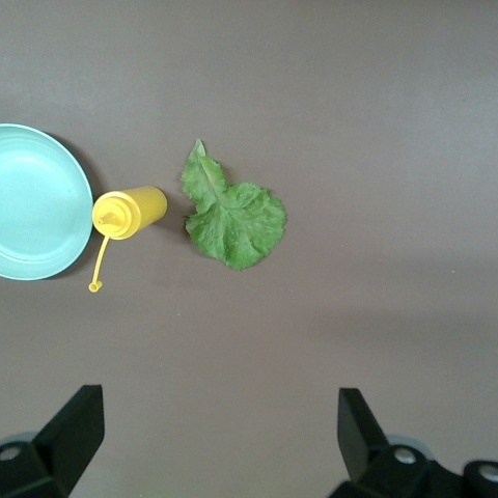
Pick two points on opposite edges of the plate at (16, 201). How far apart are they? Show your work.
Actual size: about 19.9 cm
Opposite edges: (15, 125), (15, 279)
Apparent size = 279 - 125 = 154 px
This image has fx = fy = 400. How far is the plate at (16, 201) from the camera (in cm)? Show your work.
Depth = focal length * actual size / apparent size = 400 * 19.9 / 154 = 51.7 cm
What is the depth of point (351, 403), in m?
0.13
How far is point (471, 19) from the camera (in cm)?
47.2
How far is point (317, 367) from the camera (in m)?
0.57
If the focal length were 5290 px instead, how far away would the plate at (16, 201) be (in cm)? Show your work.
Depth = focal length * actual size / apparent size = 5290 * 19.9 / 154 = 683.6 cm
